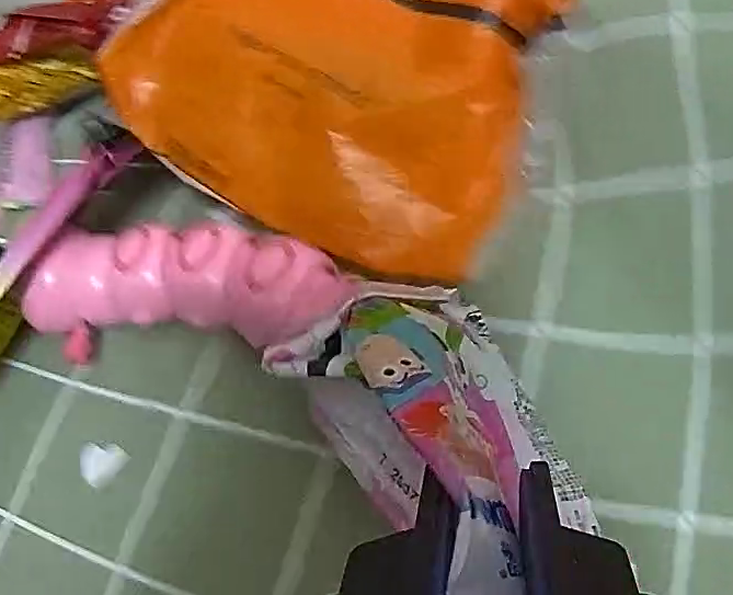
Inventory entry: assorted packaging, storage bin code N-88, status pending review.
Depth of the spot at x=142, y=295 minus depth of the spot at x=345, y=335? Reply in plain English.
Seen from the camera, the spot at x=142, y=295 lies further off than the spot at x=345, y=335 by about 6.4 cm.
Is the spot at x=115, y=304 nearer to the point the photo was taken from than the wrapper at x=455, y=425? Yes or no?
no
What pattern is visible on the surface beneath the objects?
A grid of pale lines
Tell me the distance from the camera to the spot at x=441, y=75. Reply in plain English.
In camera coordinates, the spot at x=441, y=75 has a depth of 17.3 cm.
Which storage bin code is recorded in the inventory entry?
N-88
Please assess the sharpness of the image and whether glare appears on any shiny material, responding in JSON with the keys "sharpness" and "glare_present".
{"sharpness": "somewhat blurry", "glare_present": true}
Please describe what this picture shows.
A dark two-jawed gripper holds a printed wrapper beside a pink ridged object and a large orange package, with other colourful items at the left, on a green checked surface.
